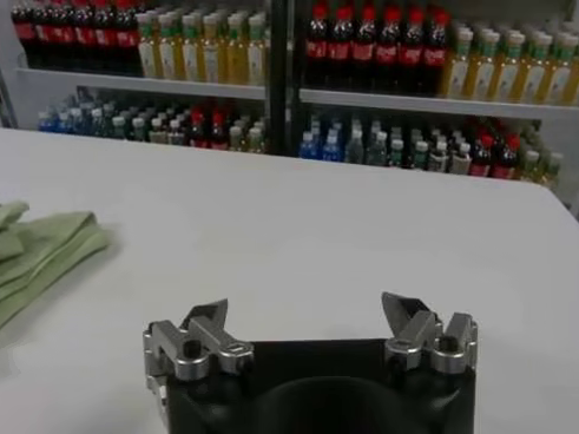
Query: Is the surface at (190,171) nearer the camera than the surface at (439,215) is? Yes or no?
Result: no
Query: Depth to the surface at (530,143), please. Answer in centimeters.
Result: Around 134.4 centimetres.
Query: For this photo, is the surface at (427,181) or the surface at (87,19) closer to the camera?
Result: The surface at (427,181), I think.
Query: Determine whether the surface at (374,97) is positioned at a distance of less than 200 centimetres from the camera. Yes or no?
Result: yes
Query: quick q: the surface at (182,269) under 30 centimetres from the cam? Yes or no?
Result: no
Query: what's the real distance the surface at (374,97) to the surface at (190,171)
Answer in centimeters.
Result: My estimate is 82.2 centimetres.
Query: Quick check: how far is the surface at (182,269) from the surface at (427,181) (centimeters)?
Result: Close to 35.8 centimetres.
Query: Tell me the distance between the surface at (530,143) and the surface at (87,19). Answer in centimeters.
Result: roughly 153.7 centimetres
